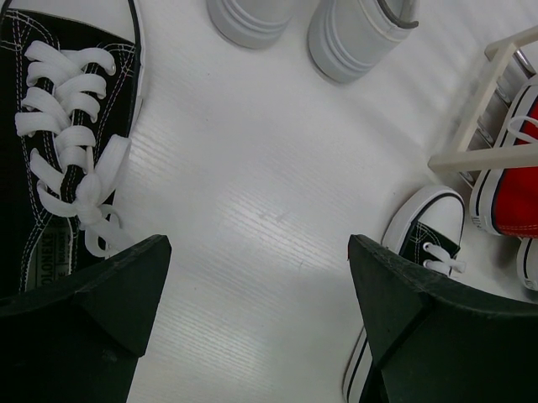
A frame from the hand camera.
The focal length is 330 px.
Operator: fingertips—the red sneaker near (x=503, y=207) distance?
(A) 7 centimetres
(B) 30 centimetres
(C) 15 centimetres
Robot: B
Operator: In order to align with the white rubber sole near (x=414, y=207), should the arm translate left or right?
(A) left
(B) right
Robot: B
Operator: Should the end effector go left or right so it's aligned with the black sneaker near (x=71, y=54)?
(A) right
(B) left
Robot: B
